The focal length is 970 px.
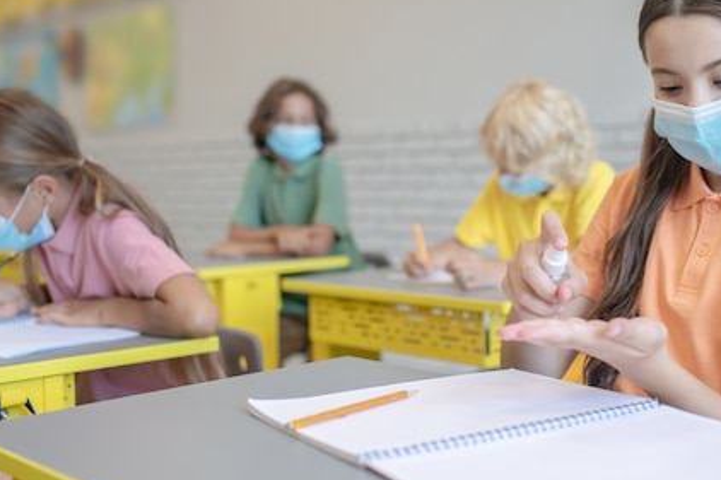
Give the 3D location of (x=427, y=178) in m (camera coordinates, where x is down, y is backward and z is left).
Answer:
(-0.27, -4.25, -0.30)

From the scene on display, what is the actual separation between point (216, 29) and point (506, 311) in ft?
12.4

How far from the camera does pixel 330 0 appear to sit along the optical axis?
15.6ft

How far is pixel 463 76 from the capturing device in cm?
411

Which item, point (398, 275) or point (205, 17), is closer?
point (398, 275)

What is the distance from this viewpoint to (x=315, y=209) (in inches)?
134

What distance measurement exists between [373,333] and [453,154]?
6.00 ft

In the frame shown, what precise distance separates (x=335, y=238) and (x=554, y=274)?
229 cm

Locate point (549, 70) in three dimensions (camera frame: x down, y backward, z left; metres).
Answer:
(-0.66, -3.76, -0.74)

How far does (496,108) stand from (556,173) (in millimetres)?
241

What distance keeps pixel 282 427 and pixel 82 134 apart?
5.99 m

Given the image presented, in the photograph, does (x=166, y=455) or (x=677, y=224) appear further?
(x=677, y=224)

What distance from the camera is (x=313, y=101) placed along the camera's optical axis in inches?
136

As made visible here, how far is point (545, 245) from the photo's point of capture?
1.06 meters

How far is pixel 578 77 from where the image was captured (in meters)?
3.65

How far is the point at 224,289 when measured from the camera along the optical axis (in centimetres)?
278

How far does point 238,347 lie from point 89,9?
16.7ft

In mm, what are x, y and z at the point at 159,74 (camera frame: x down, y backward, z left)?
(-988, -5834, 1193)

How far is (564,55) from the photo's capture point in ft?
12.1

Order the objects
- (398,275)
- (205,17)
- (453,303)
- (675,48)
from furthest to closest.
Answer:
(205,17), (398,275), (453,303), (675,48)

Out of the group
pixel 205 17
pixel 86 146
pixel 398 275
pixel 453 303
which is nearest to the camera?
pixel 453 303

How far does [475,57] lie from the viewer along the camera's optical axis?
4.05 metres

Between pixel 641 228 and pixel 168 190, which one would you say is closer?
pixel 641 228
